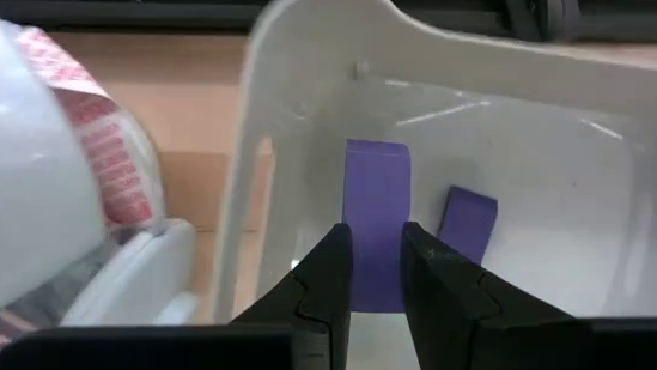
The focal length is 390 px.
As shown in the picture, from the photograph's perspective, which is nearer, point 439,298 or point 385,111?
point 439,298

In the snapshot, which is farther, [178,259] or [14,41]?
[178,259]

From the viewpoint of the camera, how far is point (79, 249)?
113 mm

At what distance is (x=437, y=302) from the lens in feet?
0.26

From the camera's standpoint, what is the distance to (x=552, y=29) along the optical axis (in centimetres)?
13.4

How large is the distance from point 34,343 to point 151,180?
0.336 ft

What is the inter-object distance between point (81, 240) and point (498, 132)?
6.03 inches

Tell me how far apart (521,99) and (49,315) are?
187mm

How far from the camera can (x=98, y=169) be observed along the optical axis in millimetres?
117

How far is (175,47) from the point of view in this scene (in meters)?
0.17

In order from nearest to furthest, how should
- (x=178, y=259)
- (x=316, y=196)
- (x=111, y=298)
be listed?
(x=111, y=298), (x=178, y=259), (x=316, y=196)

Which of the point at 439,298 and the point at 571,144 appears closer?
the point at 439,298

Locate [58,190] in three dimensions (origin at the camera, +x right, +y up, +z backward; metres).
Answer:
(-0.068, -0.001, -0.100)

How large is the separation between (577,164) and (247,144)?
0.14 meters

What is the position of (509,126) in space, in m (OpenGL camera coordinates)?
(0.076, 0.025, -0.160)

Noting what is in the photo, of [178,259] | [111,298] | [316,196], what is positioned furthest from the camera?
[316,196]

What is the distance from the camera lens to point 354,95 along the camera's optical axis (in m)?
0.16

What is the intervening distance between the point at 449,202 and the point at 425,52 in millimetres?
67

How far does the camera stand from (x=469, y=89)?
155 mm

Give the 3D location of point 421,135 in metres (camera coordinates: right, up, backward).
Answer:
(0.039, 0.021, -0.162)

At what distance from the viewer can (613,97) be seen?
0.14m

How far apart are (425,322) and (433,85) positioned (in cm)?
10.3

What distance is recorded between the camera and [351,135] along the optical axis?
0.531 ft
